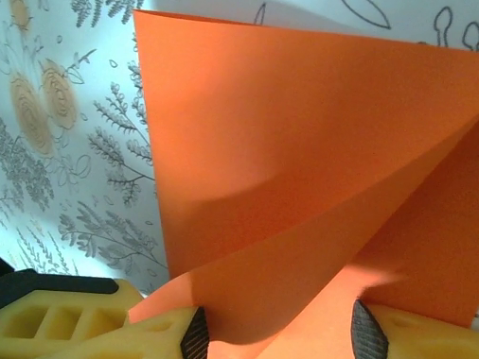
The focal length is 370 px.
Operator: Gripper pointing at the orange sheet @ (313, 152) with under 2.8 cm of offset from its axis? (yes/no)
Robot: no
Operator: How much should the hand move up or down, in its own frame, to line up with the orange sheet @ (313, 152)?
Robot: 4.3 cm up
